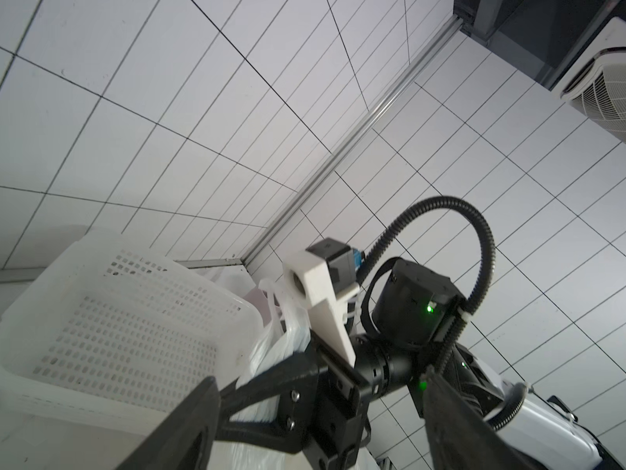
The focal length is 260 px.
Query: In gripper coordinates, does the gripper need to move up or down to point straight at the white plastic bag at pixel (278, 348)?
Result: down
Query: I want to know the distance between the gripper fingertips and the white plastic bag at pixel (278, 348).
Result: 0.103 m
